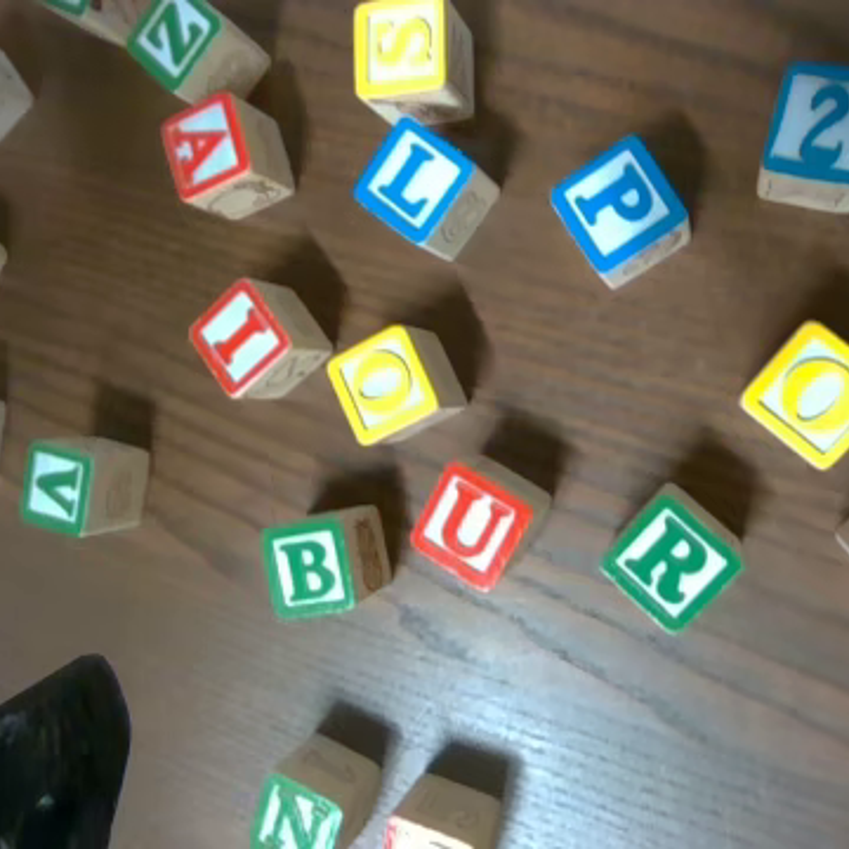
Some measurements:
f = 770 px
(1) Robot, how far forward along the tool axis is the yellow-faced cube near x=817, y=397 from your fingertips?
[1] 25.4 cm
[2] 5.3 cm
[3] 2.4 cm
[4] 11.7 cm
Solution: [4] 11.7 cm
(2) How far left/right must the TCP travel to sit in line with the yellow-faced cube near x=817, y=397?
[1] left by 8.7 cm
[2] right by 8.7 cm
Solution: [2] right by 8.7 cm
